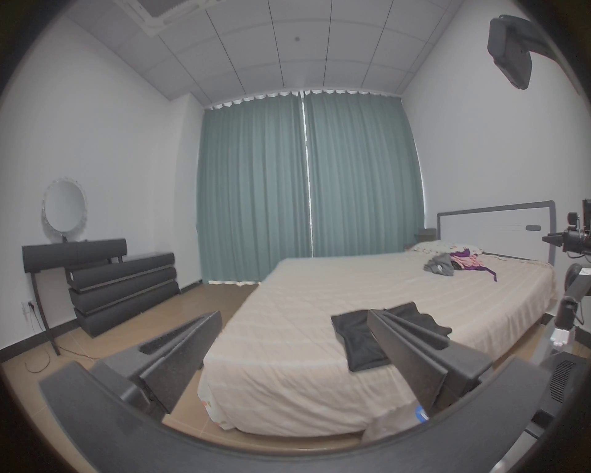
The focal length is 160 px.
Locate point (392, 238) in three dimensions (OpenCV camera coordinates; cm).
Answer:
(132.7, 2.9, 196.5)

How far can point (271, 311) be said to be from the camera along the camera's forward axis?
0.569 metres

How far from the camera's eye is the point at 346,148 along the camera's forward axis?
1946 millimetres

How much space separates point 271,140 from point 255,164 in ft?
1.352

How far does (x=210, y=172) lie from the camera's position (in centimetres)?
209.4

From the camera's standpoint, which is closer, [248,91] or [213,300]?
[213,300]

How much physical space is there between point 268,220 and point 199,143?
67.53 inches

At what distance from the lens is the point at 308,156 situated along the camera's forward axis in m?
1.983

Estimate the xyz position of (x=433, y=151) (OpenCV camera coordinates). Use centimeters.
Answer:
(182.2, -112.1, 153.1)

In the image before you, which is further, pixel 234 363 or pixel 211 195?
pixel 211 195

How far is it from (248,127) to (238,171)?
2.332ft

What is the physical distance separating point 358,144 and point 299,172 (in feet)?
3.038

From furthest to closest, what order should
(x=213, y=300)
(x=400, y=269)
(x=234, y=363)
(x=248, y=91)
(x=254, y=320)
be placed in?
1. (x=248, y=91)
2. (x=213, y=300)
3. (x=400, y=269)
4. (x=254, y=320)
5. (x=234, y=363)

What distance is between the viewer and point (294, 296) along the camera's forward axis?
2.362ft

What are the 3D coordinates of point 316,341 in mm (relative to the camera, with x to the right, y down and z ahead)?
(59, 285, 386)

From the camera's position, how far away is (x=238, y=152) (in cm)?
205.5

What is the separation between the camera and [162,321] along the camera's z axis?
3.291 feet

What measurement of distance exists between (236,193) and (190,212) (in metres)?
0.717

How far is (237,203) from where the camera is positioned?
82.04 inches

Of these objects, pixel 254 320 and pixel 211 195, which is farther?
pixel 211 195

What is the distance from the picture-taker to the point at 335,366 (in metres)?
0.298

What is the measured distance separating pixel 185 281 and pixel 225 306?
838 millimetres

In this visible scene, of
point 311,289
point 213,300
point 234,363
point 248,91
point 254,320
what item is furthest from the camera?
point 248,91
